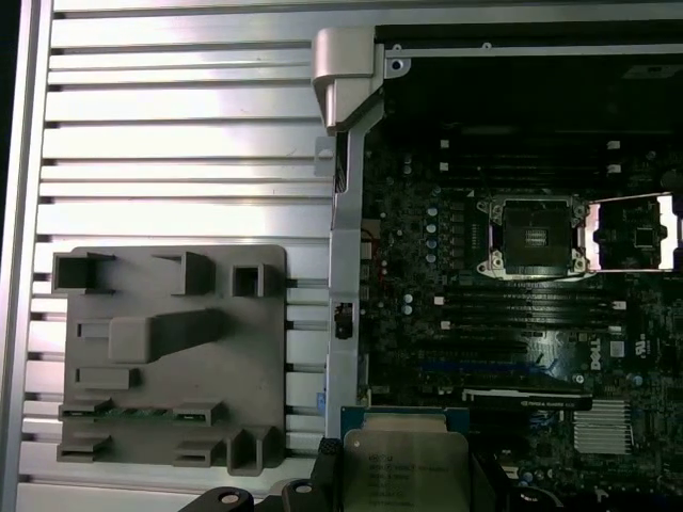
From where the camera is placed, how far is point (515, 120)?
0.336m

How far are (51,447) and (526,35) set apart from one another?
1.720ft

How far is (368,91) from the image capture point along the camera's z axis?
23.7 centimetres

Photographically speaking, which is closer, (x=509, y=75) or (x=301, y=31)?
(x=509, y=75)

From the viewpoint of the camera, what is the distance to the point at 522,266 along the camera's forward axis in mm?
359

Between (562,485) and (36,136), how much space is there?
1.962 feet

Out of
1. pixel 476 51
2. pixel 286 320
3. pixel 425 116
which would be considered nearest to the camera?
pixel 476 51

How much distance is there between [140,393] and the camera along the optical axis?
39.8 centimetres

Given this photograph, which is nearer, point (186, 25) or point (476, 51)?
point (476, 51)

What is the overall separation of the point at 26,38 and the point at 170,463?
459mm

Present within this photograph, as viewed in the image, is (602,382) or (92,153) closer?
(602,382)

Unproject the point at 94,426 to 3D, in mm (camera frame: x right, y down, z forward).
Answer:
(-234, 156, 399)

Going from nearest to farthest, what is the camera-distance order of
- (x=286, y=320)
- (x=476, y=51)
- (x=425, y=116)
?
(x=476, y=51) < (x=425, y=116) < (x=286, y=320)

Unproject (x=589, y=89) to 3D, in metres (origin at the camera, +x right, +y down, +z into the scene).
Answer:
(0.161, -0.112, 0.270)

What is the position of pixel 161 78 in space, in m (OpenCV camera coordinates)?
(-0.181, -0.187, 0.425)

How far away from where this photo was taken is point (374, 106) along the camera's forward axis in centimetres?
24.8

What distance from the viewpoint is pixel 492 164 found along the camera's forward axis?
0.365m

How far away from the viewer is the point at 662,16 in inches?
15.24

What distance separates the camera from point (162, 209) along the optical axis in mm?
417

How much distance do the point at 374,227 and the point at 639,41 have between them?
20.2 centimetres

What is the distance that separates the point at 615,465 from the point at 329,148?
13.65 inches

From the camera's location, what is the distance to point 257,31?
16.46 inches

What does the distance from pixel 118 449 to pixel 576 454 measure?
41.0 centimetres
